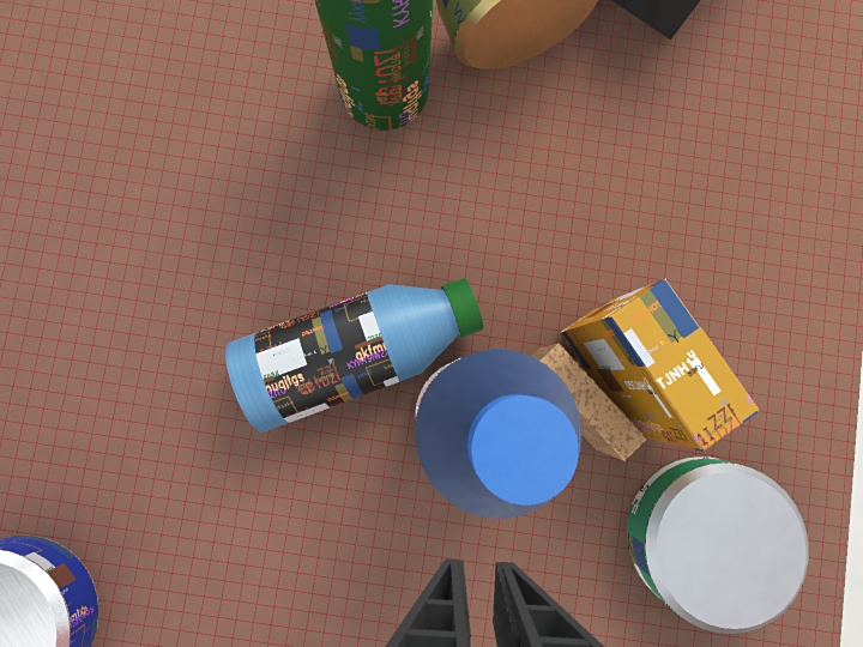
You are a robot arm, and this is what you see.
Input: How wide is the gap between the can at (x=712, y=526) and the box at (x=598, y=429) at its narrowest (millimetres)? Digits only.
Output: 30
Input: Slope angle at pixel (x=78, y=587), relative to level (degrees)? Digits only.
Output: 90
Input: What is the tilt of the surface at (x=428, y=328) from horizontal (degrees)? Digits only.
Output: 31
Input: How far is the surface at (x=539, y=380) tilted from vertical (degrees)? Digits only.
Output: 28
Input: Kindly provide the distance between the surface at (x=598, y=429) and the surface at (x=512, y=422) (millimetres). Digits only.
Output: 140
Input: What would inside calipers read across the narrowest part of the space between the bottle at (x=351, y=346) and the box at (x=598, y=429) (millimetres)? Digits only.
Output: 30
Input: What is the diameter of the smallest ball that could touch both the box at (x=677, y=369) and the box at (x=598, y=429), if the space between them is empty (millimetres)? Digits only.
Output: 5
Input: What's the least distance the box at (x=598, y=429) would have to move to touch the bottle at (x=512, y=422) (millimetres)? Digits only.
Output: 9
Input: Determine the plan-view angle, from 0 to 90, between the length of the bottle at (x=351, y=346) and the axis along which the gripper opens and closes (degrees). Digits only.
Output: 23
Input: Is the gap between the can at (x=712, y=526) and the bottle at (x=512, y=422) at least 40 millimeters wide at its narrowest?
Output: yes
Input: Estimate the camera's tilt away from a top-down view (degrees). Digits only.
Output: 6
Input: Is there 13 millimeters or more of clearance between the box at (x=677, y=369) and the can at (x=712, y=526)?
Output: yes
